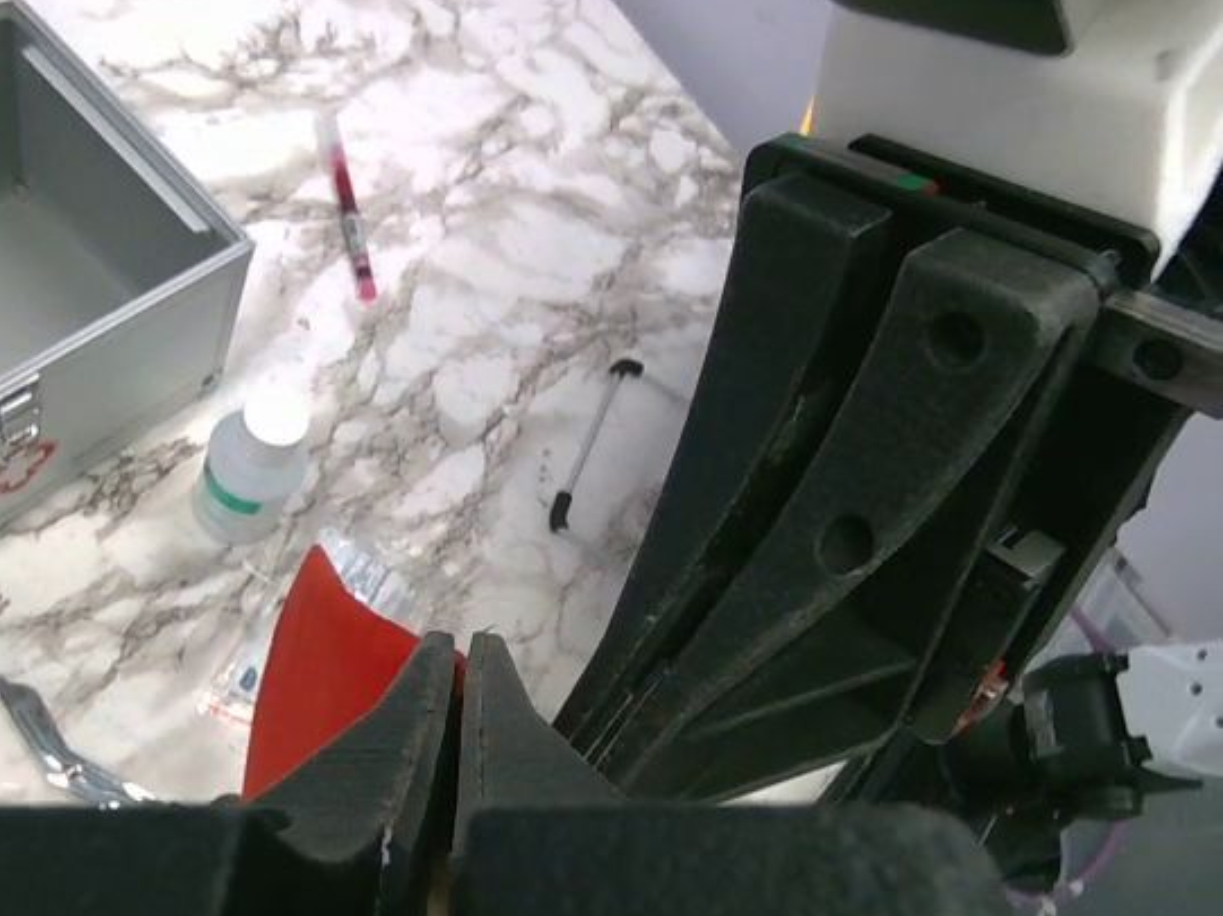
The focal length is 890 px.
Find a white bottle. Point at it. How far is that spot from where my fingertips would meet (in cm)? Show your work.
Where the fingertips would meet: pixel (466, 652), depth ~ 14.9 cm
White bottle: pixel (256, 462), depth ~ 39.2 cm
Forward = object depth - fingertip depth = 39.2 - 14.9 = 24.3 cm
Right of the fingertips ~ -10.4 cm
Down from the fingertips ~ -5.3 cm
Distance = sqrt(forward**2 + right**2 + down**2) = sqrt(24.3**2 + (-10.4)**2 + (-5.3)**2) = 27.0 cm
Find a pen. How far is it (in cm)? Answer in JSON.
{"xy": [331, 139], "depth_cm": 58.8}
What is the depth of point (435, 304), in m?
0.572
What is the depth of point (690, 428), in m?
0.152
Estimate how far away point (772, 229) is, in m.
0.134
